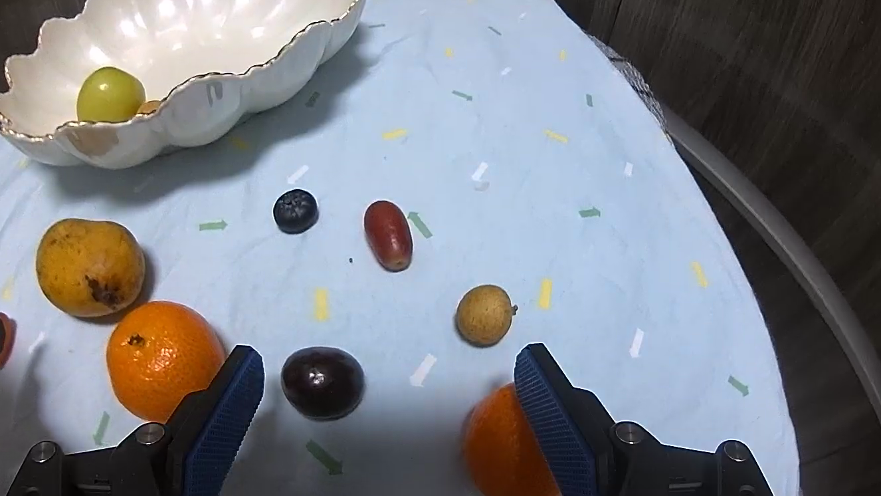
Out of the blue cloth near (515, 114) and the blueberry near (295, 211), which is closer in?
The blueberry

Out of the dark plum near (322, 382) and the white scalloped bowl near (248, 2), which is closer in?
The dark plum

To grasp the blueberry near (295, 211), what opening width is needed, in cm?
2.1 centimeters

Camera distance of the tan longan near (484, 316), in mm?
147 millimeters

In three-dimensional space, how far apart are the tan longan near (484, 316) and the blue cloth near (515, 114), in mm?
151 millimeters

